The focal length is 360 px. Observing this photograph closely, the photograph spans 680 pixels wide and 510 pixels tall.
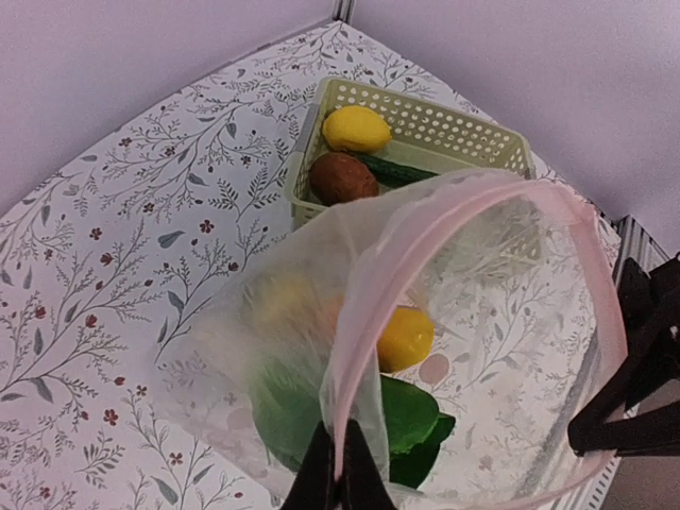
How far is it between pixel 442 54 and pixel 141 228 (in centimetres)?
60.8

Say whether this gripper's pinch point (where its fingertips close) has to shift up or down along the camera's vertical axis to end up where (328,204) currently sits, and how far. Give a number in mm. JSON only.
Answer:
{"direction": "up", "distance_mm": 105}

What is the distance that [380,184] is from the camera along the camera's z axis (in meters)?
0.458

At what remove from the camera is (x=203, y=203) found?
0.412 metres

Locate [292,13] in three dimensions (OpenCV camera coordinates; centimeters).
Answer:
(-8.3, -44.8, 58.2)

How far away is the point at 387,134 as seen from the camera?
0.448 meters

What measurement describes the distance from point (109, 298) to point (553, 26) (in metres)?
0.740

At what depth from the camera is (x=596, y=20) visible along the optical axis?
384 mm

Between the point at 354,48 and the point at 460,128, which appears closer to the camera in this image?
the point at 460,128

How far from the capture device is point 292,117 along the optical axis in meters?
0.496

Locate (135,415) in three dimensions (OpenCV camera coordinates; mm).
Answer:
(-199, 164, 295)

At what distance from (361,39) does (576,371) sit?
26.58 inches

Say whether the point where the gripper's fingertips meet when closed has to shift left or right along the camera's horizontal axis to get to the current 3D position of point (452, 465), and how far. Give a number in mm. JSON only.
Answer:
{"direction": "right", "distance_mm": 121}

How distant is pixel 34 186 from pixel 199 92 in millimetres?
286

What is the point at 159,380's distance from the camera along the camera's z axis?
0.316 m

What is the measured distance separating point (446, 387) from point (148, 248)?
364mm

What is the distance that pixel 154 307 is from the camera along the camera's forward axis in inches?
13.69

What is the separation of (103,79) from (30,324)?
32.7 cm

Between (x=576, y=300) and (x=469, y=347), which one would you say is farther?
(x=576, y=300)

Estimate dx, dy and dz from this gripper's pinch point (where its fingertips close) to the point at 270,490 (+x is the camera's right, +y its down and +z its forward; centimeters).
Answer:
(-6.3, 17.5, 19.4)

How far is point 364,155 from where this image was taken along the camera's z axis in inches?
17.81

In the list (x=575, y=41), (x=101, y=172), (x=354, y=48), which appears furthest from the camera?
(x=354, y=48)

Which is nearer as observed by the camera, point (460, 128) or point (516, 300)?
point (516, 300)

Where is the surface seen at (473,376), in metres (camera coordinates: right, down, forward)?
(0.152, 0.141, 0.368)

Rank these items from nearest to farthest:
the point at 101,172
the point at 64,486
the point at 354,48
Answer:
the point at 64,486 → the point at 101,172 → the point at 354,48

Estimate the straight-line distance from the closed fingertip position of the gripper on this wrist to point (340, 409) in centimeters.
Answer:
2.1

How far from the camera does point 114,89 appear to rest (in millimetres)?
409
